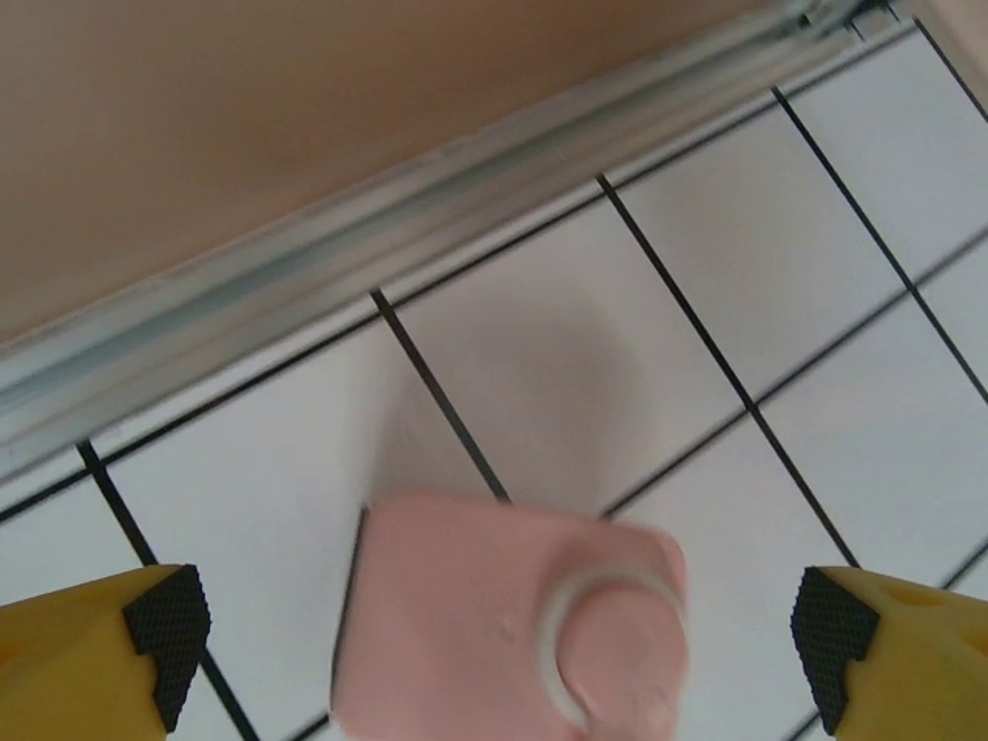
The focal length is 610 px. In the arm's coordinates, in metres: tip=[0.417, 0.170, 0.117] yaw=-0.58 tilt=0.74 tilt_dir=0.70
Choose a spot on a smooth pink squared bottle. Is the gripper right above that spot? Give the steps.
Smooth pink squared bottle: at (502, 624)
Spot straight below the gripper: (449, 574)
Gap right in the picture ≈ 0.011 m
Gap up in the picture ≈ -0.011 m
Picture right, in the arm's axes = (cos(yaw), sin(yaw)) = (cos(-0.58), sin(-0.58)) = (0.836, -0.548)
Picture up, in the arm's axes = (-sin(yaw), cos(yaw)) = (0.548, 0.836)
Move = gap right · picture right + gap up · picture up = 0.011 · (0.836, -0.548) + (-0.011) · (0.548, 0.836) = (0.003, -0.015) m
Goal = tip + move = (0.417, 0.170) + (0.003, -0.015) = (0.420, 0.155) m
Distance to move = √(0.003² + (-0.015)²) = 0.015 m
Lined up (within 0.02 m)? 0.015 < 0.02, so yes
